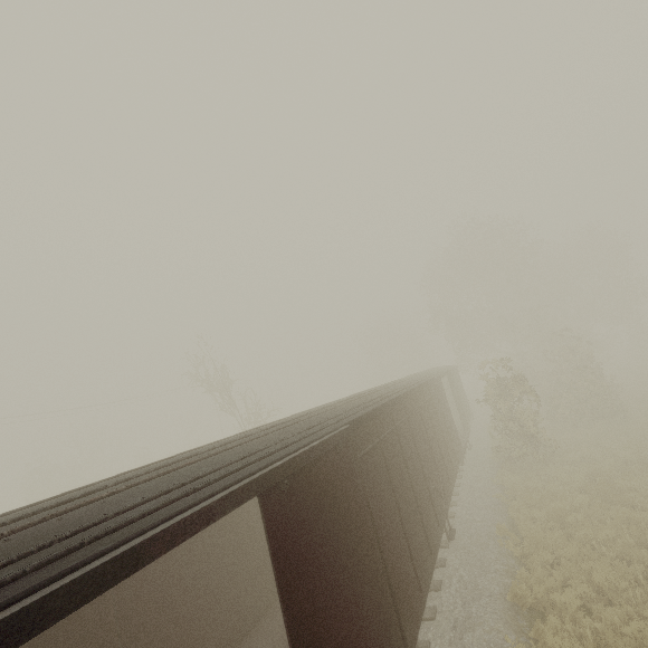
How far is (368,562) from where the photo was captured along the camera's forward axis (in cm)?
504

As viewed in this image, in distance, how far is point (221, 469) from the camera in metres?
3.74

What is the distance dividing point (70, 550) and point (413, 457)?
793 centimetres

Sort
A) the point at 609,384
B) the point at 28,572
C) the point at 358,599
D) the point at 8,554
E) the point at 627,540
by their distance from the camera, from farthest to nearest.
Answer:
1. the point at 609,384
2. the point at 627,540
3. the point at 358,599
4. the point at 8,554
5. the point at 28,572

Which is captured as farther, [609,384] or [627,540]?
[609,384]

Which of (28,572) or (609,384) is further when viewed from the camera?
(609,384)

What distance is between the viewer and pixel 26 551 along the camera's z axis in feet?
7.24

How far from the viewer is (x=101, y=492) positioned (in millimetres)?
3412

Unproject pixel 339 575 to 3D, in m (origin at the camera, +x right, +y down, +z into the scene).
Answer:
(0.19, 3.08, 4.30)

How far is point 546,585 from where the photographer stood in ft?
27.0

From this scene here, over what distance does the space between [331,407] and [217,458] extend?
424cm

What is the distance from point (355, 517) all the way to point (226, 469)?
7.94 feet

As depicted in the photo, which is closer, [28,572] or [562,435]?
[28,572]

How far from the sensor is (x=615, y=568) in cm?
868

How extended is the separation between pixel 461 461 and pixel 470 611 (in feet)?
22.8

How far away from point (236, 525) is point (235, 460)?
15.0 feet

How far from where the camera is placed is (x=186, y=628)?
590 centimetres

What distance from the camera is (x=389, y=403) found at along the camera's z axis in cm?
824

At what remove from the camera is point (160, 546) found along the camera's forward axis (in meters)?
2.35

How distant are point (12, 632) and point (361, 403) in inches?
267

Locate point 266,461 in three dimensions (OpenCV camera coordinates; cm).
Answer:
(-62, 152, 390)

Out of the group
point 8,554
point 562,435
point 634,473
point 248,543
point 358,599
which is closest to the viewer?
point 8,554
